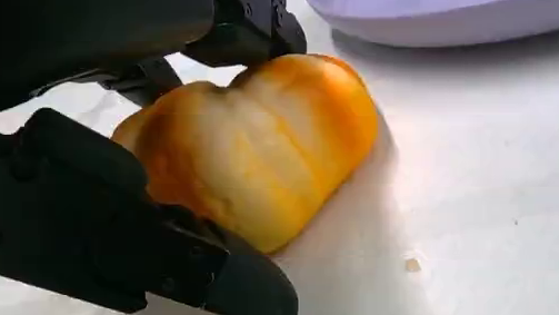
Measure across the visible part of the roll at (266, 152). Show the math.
Actual size ≈ 4.7 cm
Opposite edges: (222, 87), (311, 219)
Apparent size = √((311 − 222)² + (219 − 87)²) = 159 px
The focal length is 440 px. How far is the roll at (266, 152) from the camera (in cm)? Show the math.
Depth = focal length × actual size ÷ apparent size = 440 × 4.7 ÷ 159 = 13.0 cm
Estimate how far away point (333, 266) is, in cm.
12.3
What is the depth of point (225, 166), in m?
0.119
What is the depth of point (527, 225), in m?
0.106
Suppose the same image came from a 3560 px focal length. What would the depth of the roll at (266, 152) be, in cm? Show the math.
Depth = focal length × actual size ÷ apparent size = 3560 × 4.7 ÷ 159 = 105.2 cm
